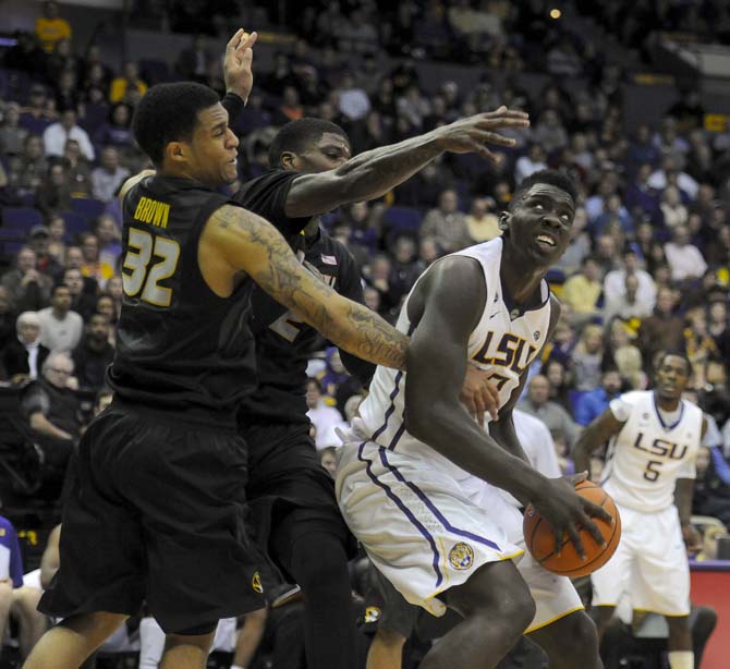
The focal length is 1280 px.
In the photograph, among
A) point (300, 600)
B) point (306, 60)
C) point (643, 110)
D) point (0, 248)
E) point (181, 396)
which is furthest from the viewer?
point (643, 110)

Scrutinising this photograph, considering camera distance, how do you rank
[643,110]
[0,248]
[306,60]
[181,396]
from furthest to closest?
[643,110] > [306,60] > [0,248] > [181,396]

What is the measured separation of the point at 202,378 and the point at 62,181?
940 cm

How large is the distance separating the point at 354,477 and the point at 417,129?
12873mm

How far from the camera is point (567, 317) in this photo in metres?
13.2

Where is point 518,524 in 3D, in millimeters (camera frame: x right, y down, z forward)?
(531, 660, 4445)

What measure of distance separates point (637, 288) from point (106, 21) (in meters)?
8.54

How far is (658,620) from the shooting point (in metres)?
8.42

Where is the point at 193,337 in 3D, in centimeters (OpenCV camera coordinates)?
(-50, 1, 376)

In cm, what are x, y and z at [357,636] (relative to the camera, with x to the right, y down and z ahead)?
(-2, 101, 427)

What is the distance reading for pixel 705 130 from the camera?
2091 cm

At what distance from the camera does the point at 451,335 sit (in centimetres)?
393

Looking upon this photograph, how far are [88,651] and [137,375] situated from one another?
858 millimetres

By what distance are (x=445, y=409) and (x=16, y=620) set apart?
13.8ft

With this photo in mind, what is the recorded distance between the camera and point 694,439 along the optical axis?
8172 millimetres

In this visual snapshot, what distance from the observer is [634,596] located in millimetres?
8117

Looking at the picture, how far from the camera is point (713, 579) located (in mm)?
8406

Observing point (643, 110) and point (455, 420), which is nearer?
point (455, 420)

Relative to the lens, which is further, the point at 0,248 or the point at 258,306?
the point at 0,248

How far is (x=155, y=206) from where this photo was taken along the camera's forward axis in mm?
3797

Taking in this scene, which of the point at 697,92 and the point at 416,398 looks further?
the point at 697,92

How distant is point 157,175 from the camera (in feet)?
12.8

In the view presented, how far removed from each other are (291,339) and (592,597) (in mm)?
4149
